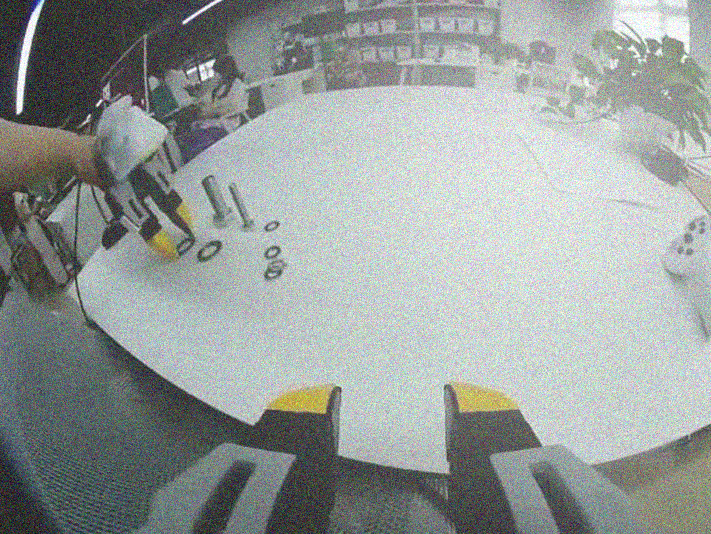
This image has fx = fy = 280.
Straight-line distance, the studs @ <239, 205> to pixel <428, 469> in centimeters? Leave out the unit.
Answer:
31.0
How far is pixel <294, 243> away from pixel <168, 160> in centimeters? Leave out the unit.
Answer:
211.7
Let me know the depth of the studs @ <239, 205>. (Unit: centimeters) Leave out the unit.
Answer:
30.0
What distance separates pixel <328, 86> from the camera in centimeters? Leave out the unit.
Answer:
354.6
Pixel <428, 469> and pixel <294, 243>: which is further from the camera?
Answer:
pixel <294, 243>
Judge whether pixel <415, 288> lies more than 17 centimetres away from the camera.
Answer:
Yes
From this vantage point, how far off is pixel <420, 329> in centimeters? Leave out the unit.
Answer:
18.8
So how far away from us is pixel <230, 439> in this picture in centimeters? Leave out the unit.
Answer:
14.8
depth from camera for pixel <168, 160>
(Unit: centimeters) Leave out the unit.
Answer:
167.4
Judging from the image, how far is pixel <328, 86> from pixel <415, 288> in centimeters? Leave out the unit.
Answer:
432.9
